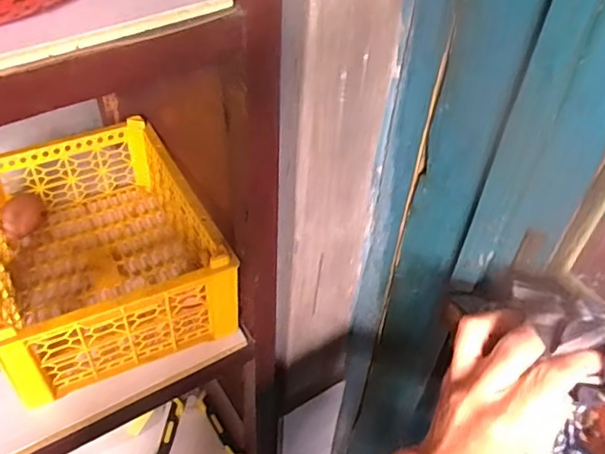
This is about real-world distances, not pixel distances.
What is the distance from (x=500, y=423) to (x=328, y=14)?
30.4 cm

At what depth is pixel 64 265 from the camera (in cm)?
59.7

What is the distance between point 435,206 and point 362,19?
175 millimetres

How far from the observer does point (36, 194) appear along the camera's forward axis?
0.632 meters

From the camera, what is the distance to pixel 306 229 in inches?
20.32

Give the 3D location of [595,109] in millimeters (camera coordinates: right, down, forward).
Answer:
(177, -71, 350)

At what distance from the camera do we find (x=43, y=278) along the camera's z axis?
0.576 metres

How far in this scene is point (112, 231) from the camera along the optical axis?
2.110 ft

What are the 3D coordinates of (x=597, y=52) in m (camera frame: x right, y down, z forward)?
(0.169, -0.101, 0.335)

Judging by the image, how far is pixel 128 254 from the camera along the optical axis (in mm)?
609

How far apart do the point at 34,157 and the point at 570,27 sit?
0.559 m

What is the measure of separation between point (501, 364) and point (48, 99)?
0.332m

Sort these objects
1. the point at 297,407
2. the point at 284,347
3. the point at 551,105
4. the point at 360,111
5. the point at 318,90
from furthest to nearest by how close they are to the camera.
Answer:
the point at 297,407
the point at 284,347
the point at 360,111
the point at 318,90
the point at 551,105

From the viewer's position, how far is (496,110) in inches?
15.55

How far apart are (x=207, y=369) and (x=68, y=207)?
1.036 feet

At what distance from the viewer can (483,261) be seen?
45.4 centimetres

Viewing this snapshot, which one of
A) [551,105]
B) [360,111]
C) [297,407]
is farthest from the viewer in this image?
[297,407]

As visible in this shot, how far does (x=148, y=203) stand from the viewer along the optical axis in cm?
68.6

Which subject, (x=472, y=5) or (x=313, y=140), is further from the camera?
(x=313, y=140)

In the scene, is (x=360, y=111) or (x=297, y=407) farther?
(x=297, y=407)

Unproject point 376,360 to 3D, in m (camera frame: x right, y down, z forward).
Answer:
(0.091, 0.170, 0.676)

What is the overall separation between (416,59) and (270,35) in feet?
0.513

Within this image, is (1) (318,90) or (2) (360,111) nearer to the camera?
(1) (318,90)
